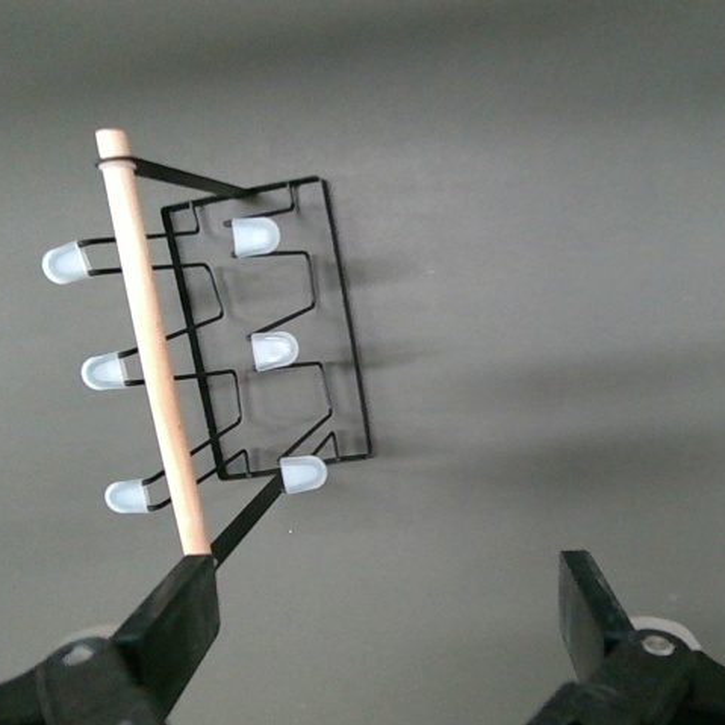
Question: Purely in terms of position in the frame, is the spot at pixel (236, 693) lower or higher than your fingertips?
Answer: The spot at pixel (236, 693) is lower in the frame.

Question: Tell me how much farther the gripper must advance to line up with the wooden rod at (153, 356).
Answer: Still 14.4 cm.

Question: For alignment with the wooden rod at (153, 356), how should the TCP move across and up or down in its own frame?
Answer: Go 13.2 cm to the left and 5.7 cm up.

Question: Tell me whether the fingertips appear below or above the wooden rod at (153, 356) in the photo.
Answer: In the photo, the fingertips are below the wooden rod at (153, 356).

